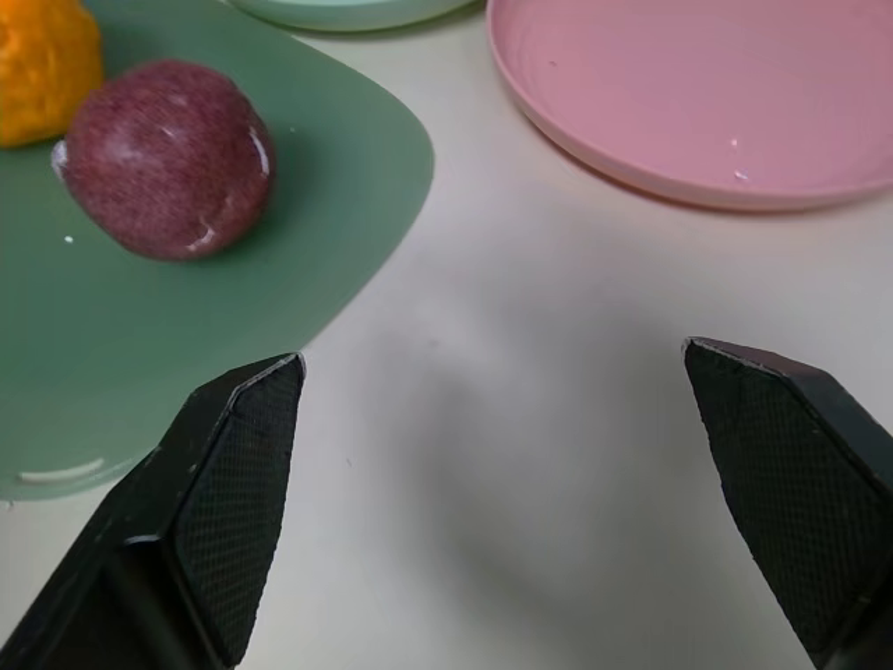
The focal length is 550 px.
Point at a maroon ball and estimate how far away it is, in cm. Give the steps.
Position in the image: (165, 157)
Edge pixels: (106, 85), (237, 238)
Apparent span = √((237 - 106)² + (238 - 85)²) = 201 px
True span ≈ 5.7 cm
Distance from the camera = focal length · true span / apparent span = 550 · 5.7 / 201 = 15.6 cm
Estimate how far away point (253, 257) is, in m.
0.197
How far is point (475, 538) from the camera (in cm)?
15.1
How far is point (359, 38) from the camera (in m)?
0.262
